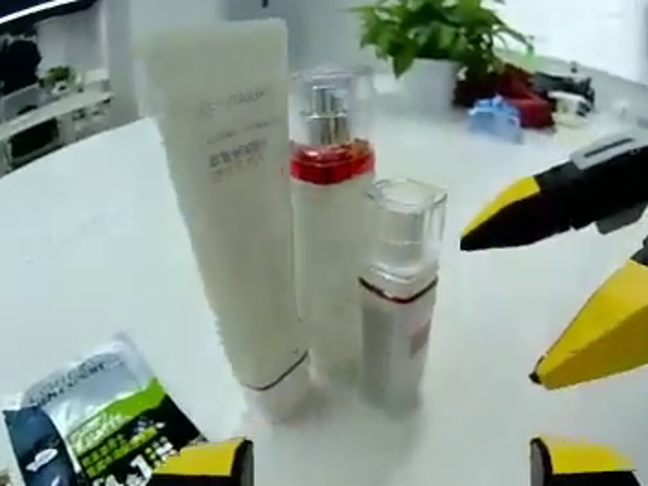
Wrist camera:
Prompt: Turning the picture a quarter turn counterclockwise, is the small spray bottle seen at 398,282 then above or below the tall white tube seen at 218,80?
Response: above

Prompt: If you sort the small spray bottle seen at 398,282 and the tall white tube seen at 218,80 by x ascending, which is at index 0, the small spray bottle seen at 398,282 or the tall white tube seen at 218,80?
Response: the tall white tube

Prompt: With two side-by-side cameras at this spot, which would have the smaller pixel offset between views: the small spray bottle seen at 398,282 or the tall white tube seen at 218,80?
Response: the small spray bottle

